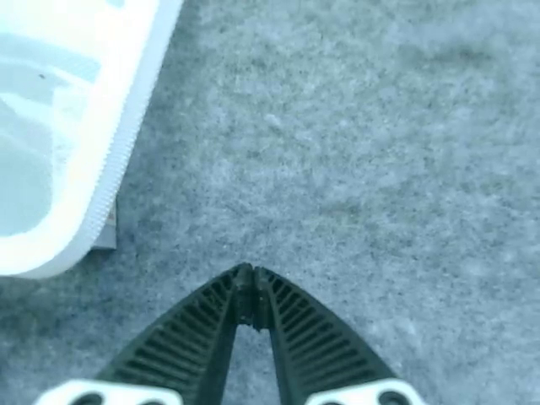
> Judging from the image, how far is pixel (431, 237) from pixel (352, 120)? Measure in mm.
52 millimeters
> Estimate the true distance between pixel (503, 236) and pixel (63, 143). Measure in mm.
167 millimeters
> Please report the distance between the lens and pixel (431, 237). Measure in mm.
135 millimeters
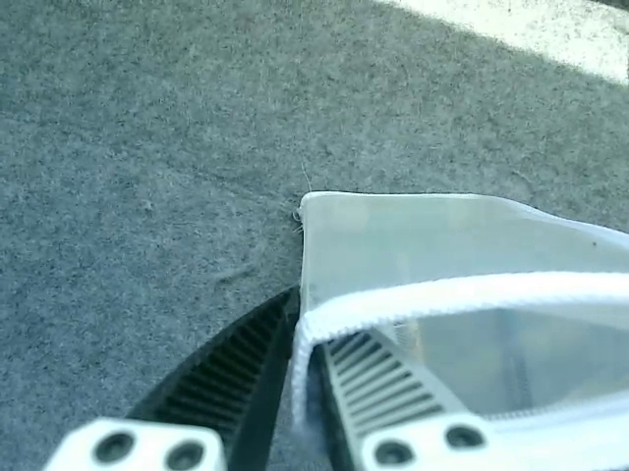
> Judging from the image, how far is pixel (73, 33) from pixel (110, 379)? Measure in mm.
240 millimeters
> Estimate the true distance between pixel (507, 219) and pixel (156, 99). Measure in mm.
247 millimeters
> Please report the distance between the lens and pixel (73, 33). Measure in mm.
313 millimeters
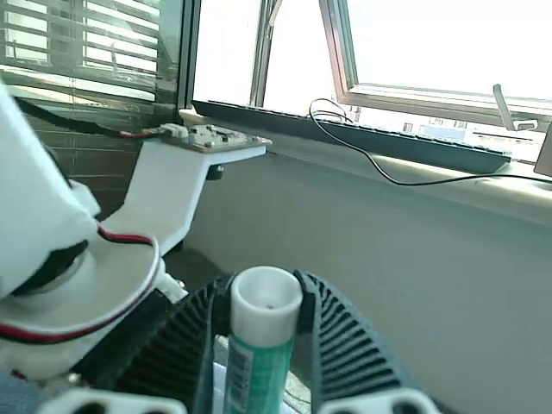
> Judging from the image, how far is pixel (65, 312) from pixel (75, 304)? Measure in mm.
3 millimeters
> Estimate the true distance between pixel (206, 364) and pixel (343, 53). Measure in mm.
932 millimeters
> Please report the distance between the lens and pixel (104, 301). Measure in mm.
116 millimeters
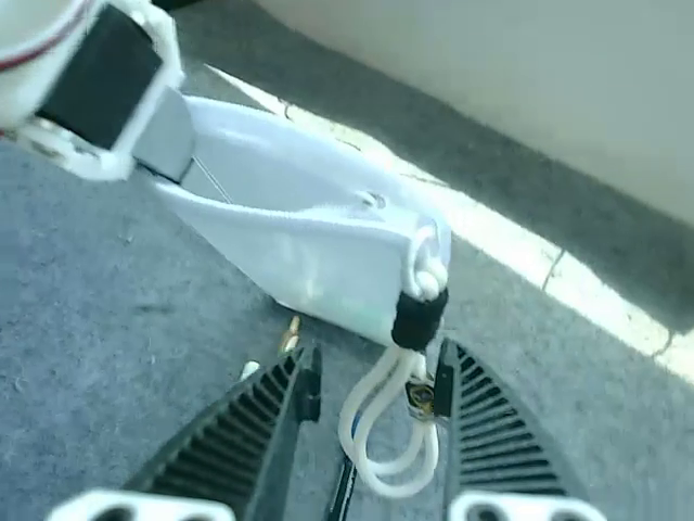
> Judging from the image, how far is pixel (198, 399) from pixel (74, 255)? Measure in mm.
169 millimeters
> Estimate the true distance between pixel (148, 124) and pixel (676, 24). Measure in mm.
367 millimeters
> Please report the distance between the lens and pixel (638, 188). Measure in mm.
436 millimeters
